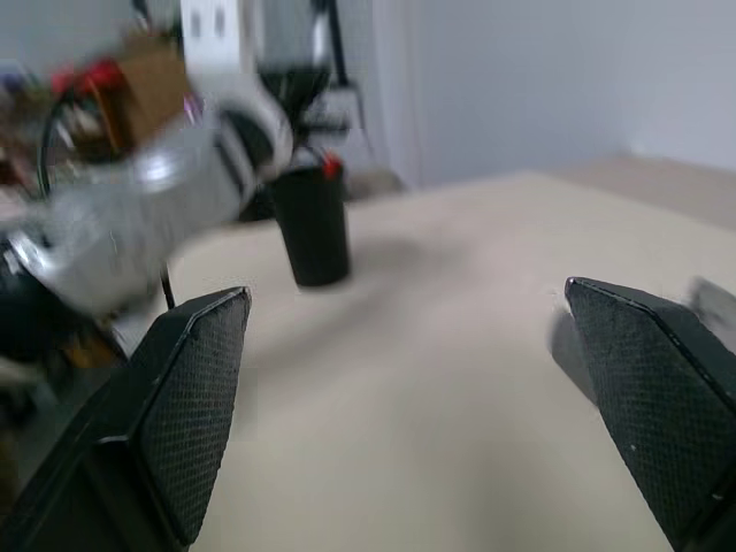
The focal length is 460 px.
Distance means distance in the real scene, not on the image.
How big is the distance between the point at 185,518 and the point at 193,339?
0.085 feet

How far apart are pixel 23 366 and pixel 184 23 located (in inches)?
8.13

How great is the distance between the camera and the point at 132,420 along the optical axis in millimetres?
56

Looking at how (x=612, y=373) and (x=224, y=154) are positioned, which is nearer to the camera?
(x=612, y=373)

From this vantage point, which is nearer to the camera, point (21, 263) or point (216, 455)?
point (216, 455)

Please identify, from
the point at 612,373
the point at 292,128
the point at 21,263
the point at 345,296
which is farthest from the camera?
the point at 345,296

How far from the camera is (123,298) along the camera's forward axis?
0.820 feet

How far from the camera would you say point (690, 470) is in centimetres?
6.3

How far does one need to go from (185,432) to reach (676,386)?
7.2 cm

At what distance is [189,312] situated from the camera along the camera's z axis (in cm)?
7.5

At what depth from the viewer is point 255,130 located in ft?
0.90

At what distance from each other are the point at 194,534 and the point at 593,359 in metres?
0.08

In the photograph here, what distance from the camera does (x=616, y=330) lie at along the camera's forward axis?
0.08 metres

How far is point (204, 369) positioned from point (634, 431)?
0.07 meters

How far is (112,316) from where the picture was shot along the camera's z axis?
25.4 centimetres

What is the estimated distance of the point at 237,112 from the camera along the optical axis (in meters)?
0.27

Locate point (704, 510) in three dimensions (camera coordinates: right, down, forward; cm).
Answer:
(4.6, 3.1, 6.0)

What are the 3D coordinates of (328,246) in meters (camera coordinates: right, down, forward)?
(-0.033, -0.028, 0.431)

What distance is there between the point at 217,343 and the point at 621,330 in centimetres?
7.1

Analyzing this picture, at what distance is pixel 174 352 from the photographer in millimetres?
65

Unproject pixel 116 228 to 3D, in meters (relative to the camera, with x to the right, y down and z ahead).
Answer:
(-0.128, -0.025, 0.233)

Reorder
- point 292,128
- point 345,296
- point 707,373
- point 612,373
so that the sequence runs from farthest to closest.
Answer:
point 345,296, point 292,128, point 612,373, point 707,373

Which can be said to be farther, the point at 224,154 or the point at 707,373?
the point at 224,154
